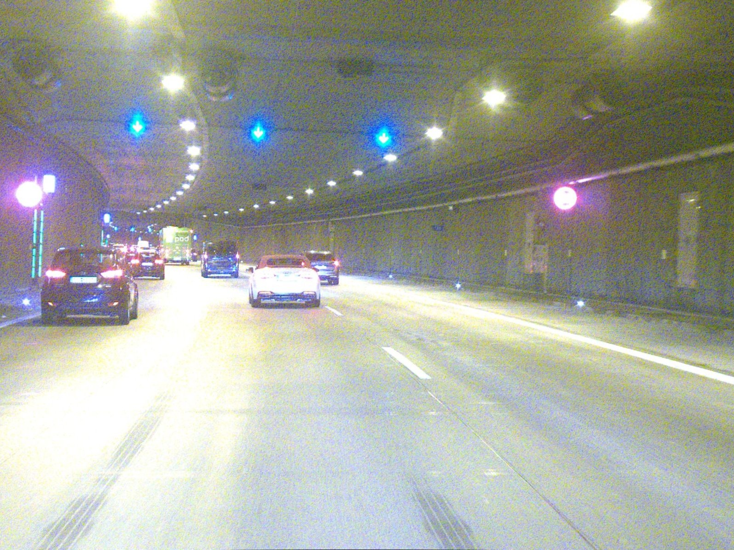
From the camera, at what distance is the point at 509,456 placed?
1169 centimetres

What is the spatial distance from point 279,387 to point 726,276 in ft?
57.3

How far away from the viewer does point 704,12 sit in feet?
68.3

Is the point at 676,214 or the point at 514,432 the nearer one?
the point at 514,432

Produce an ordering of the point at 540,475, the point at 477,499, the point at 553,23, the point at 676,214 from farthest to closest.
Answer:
the point at 676,214, the point at 553,23, the point at 540,475, the point at 477,499

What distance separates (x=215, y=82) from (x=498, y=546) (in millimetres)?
32212

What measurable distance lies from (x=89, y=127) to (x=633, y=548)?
140 feet

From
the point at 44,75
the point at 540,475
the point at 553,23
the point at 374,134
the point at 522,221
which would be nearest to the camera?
the point at 540,475

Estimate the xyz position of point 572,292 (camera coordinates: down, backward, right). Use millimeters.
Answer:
(529, -48040, 6263)

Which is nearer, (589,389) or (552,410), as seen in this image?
(552,410)

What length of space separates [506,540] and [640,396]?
8.78 m

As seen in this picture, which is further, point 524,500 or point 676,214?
point 676,214

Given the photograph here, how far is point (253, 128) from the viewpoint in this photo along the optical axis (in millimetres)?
46533

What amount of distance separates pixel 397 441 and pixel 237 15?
508 inches

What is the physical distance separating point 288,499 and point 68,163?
45505mm

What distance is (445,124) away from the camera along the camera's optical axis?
43.4m

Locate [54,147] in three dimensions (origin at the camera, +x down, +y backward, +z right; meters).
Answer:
(-4.02, -49.84, -9.92)

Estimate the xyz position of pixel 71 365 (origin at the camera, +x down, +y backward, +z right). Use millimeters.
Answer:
(1151, -20017, -3772)

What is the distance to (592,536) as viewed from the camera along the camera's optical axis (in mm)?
8428

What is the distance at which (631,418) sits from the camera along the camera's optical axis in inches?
572

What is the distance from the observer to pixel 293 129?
45860 mm

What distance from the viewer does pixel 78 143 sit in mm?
53946

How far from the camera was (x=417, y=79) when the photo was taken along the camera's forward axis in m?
37.9
